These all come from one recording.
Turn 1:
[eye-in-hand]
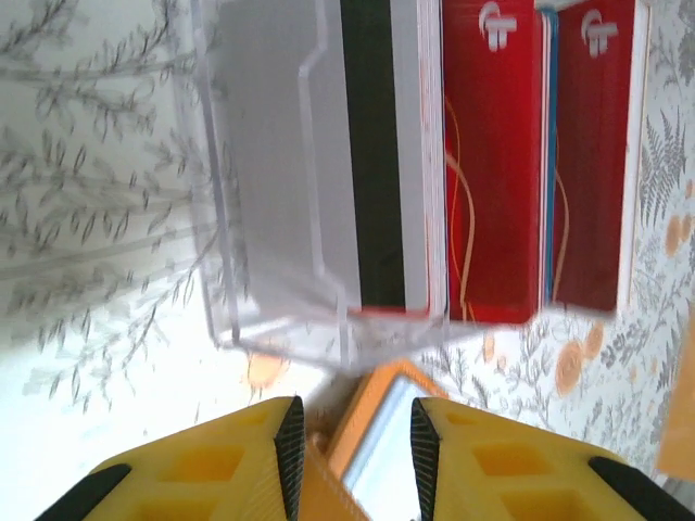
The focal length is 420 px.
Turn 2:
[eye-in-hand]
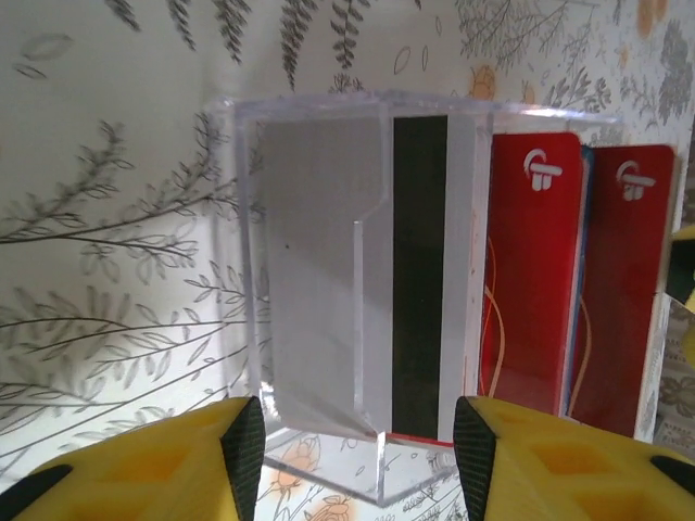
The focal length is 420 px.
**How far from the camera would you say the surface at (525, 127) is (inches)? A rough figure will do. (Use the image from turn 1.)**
4 in

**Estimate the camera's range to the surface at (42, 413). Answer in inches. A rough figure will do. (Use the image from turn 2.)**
4 in

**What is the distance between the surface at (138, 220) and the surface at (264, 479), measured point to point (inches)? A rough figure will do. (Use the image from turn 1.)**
3 in

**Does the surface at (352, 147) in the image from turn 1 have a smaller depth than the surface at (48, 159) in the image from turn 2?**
no

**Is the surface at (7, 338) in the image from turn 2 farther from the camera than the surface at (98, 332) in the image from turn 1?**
no

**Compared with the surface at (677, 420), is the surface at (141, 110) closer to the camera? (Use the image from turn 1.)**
yes

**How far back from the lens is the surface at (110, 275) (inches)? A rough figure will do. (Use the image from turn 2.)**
4 in

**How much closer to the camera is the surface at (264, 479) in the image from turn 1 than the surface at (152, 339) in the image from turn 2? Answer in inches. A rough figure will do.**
2 in

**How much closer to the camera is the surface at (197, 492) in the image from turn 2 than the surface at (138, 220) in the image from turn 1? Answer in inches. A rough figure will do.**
2 in

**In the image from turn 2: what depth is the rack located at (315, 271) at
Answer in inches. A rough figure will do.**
5 in

